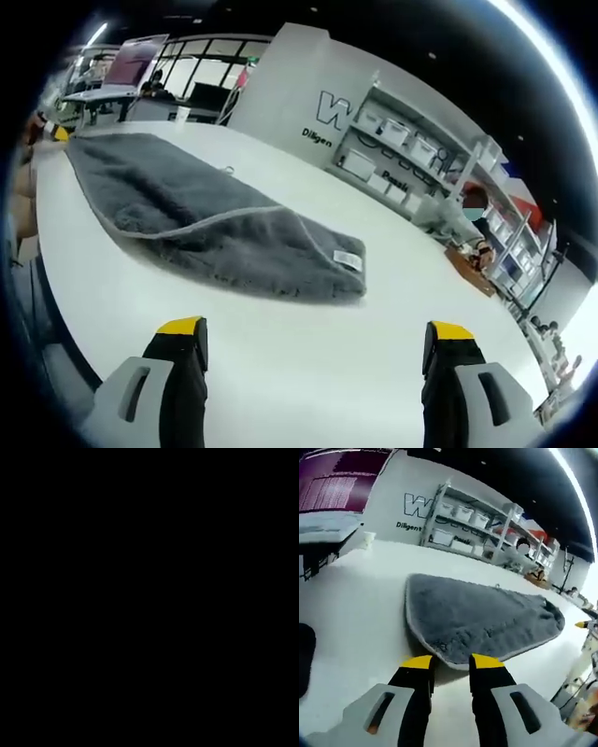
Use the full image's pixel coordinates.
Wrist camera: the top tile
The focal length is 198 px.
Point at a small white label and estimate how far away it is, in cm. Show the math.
Location: (348, 260)
Opposite edges: (333, 253), (362, 266)
Size in pixels = √((362 − 333)² + (266 − 253)²) = 32 px
Real size ≈ 5.2 cm
Depth = focal length × real size ÷ size in pixels = 198 × 5.2 ÷ 32 = 32.2 cm
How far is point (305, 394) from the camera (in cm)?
11.8
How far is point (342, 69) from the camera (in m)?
2.078
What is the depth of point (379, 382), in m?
0.149
